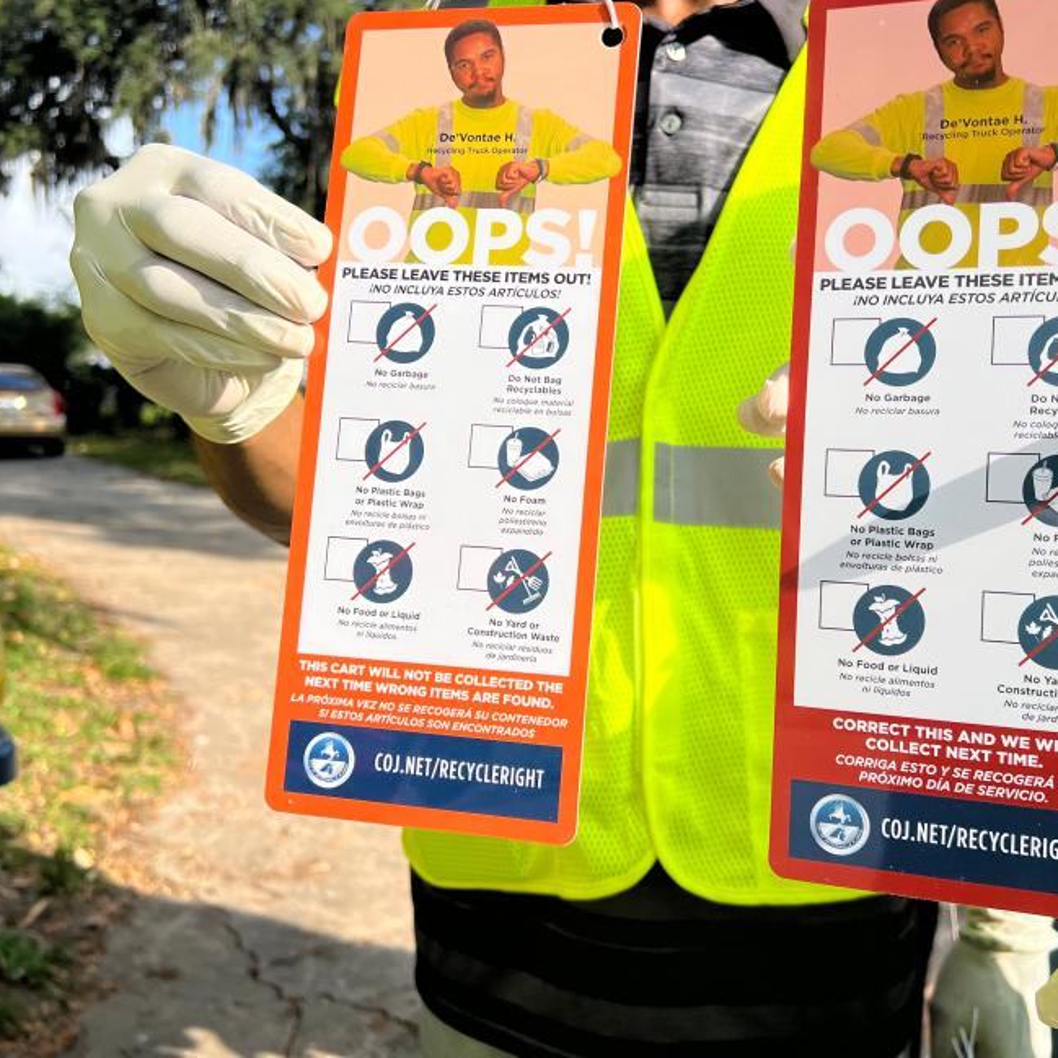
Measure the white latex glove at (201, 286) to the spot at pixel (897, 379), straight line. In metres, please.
About 0.256 m.
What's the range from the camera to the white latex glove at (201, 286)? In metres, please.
About 0.646 m.
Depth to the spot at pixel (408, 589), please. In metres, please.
About 0.627 m.
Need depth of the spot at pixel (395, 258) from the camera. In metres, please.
About 0.640 m.
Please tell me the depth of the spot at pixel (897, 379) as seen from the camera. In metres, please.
About 0.587 m.
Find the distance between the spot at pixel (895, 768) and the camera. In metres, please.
About 0.582 m.
